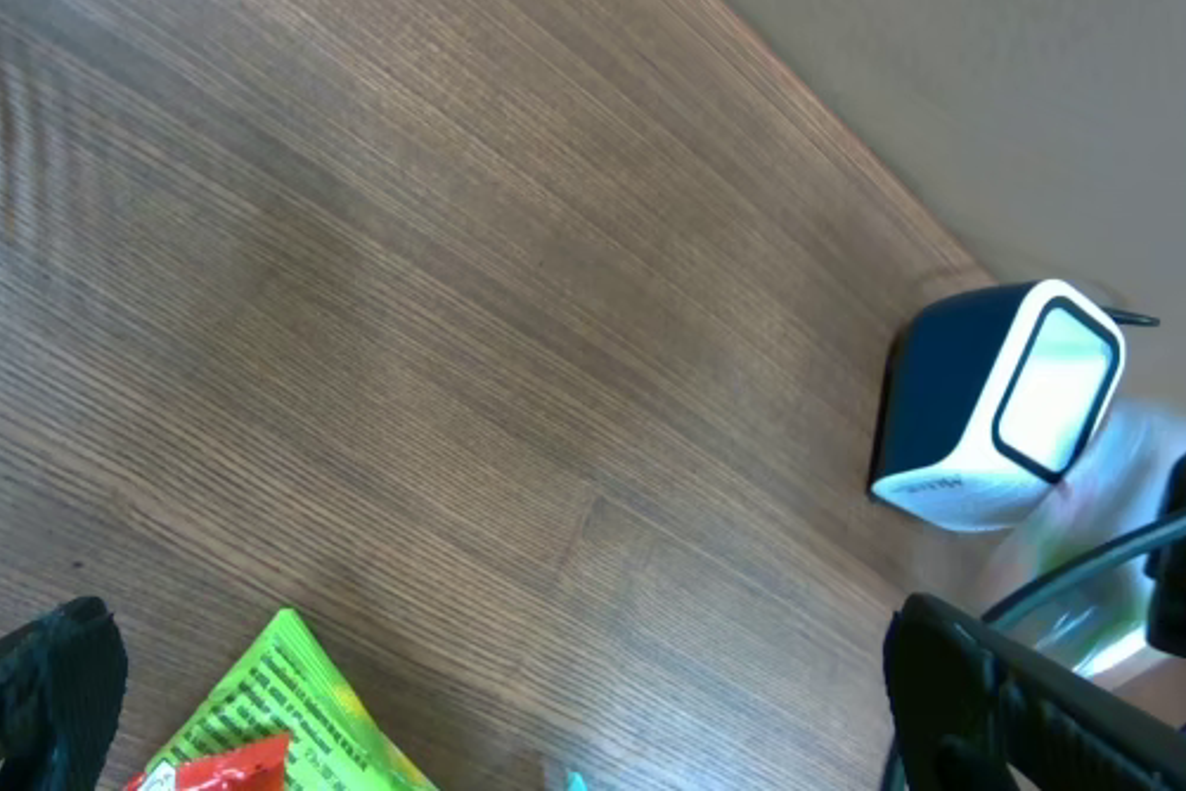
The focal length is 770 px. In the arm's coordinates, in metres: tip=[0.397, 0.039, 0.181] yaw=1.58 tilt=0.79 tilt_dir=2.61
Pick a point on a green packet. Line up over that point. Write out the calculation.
Green packet: at (282, 692)
Going straight down, the gripper lands at: (243, 562)
Error right in the image ≈ 0.009 m
Error up in the image ≈ -0.037 m
Image right, in the arm's axes = (cos(yaw), sin(yaw)) = (cos(1.58), sin(1.58)) = (-0.009, 1.000)
Image up, in the arm's axes = (-sin(yaw), cos(yaw)) = (-1.000, -0.009)
Move = error right × image right + error up × image up = 0.009 × (-0.009, 1.000) + (-0.037) × (-1.000, -0.009) = (0.037, 0.009) m
Goal = tip + move = (0.397, 0.039) + (0.037, 0.009) = (0.434, 0.048) m
Length of the move = √(0.037² + 0.009²) = 0.038 m
Lined up to begin with (within 0.02 m)? 0.038 ≥ 0.02, so no
